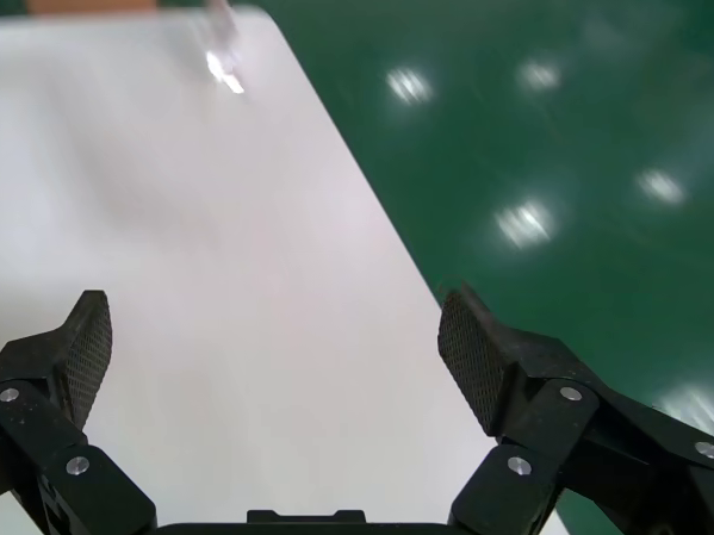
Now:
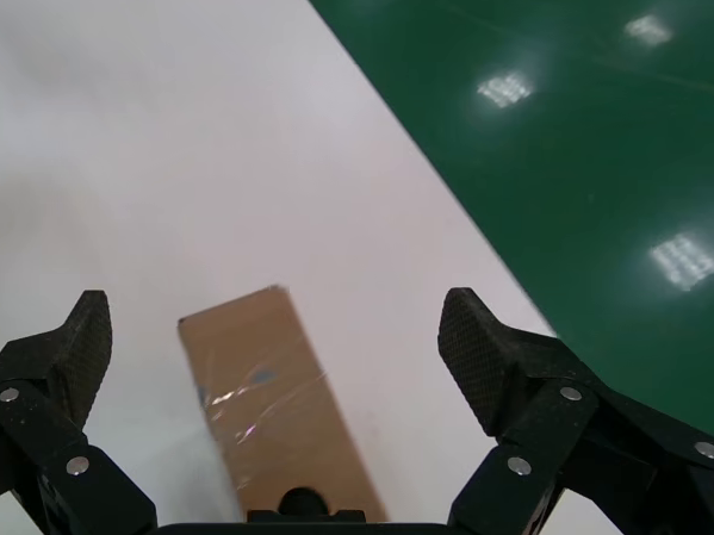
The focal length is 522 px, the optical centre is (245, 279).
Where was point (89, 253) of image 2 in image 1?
[140, 394]
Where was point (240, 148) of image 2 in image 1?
[289, 310]
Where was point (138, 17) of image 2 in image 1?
[211, 172]
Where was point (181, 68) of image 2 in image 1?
[244, 225]
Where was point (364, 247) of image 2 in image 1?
[396, 425]
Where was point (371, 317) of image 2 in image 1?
[398, 499]
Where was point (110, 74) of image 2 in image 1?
[179, 222]
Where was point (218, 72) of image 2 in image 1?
[277, 233]
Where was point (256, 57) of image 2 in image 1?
[312, 225]
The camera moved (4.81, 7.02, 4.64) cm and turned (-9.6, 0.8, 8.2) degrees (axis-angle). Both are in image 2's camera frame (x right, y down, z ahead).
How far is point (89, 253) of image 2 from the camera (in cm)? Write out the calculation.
Match in image 1: (140, 394)
Lens distortion: small
Corrected for the turn = (140, 394) rotated by (9.6, -0.8, -8.2) degrees = (146, 319)
Disparity in y = 319 − 253 = 66 px
Pixels from centre = 319 − 279 = 40 px
Depth = (focal length × move down − pixels from centre × move ahead) / disparity = (522 × 7.02 − 40 × 4.64) / 66 = (3664.44 − 185.6) / 66 = 3478.84 / 66 = 52.7 cm
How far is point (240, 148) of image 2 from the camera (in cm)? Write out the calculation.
Match in image 1: (289, 310)
Lens distortion: small
Corrected for the turn = (289, 310) rotated by (9.6, -0.8, -8.2) degrees = (280, 216)
Disparity in y = 216 − 148 = 68 px
Pixels from centre = 216 − 279 = -63 px
Depth = (focal length × move down − pixels from centre × move ahead) / disparity = (522 × 7.02 − (-63) × 4.64) / 68 = (3664.44 − (-292.32)) / 68 = 3956.76 / 68 = 58.2 cm
